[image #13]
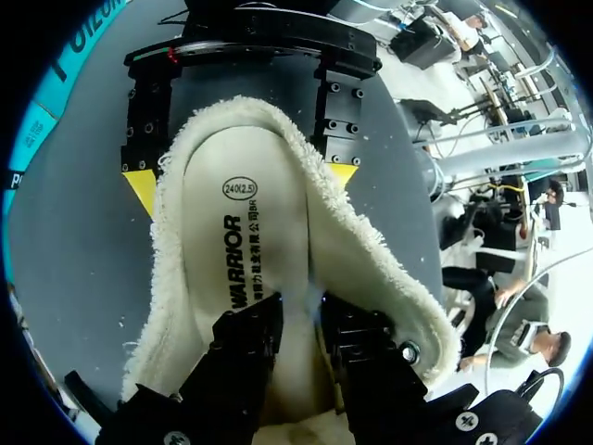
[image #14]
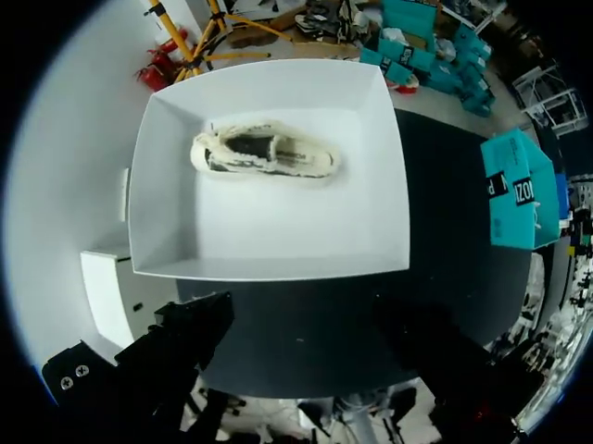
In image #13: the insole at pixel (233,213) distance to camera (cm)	9.6
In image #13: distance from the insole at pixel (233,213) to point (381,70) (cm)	179.4
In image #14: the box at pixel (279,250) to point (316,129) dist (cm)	23.5
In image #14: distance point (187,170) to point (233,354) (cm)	39.9
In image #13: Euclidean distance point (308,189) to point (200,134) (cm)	6.2
